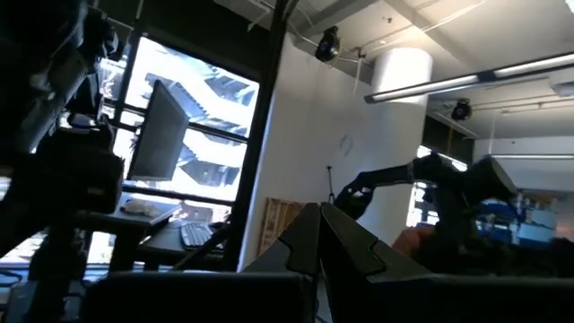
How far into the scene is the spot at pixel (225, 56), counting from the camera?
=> 3.46 m
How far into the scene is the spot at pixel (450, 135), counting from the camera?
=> 5.15 m
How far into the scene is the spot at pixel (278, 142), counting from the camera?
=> 3.64 m
